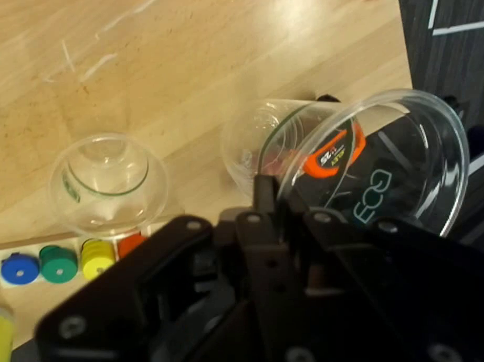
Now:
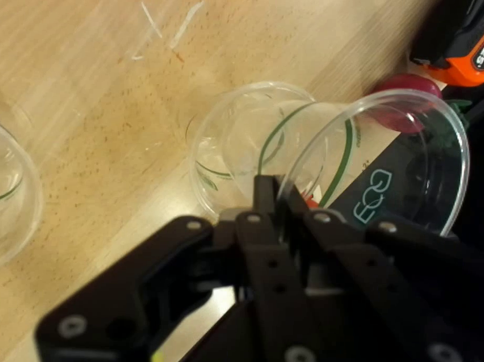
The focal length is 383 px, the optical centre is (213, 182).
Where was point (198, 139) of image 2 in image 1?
[89, 157]
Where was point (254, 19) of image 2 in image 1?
[156, 78]
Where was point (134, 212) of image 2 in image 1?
[17, 201]
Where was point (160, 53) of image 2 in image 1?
[70, 82]
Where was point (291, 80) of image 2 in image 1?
[179, 132]
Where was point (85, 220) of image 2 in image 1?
out of view
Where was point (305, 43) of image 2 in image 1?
[196, 107]
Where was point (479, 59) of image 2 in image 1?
[323, 160]
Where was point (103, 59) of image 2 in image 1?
[18, 73]
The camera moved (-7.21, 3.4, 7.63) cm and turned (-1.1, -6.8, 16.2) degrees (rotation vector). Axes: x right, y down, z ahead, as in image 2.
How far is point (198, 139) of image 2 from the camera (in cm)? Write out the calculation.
In image 1: (89, 157)
Lens distortion: small
Corrected for the turn = (89, 157) rotated by (1.1, 6.8, -16.2) degrees = (134, 179)
Parallax in x = 134 − 198 = -64 px
Pixels from centre = 134 − 213 = -79 px
Depth = (focal length × move right − pixels from centre × move ahead) ÷ parallax = (383 × (-7.21) − (-79) × 7.63) ÷ (-64) = (-2761.43 − (-602.77)) ÷ (-64) = -2158.66 ÷ (-64) = 33.7 cm
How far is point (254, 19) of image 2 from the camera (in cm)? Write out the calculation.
In image 1: (156, 78)
Lens distortion: small
Corrected for the turn = (156, 78) rotated by (1.1, 6.8, -16.2) degrees = (174, 85)
Parallax in x = 174 − 254 = -80 px
Pixels from centre = 174 − 213 = -39 px
Depth = (focal length × move right − pixels from centre × move ahead) ÷ parallax = (383 × (-7.21) − (-39) × 7.63) ÷ (-80) = (-2761.43 − (-297.57)) ÷ (-80) = -2463.86 ÷ (-80) = 30.8 cm
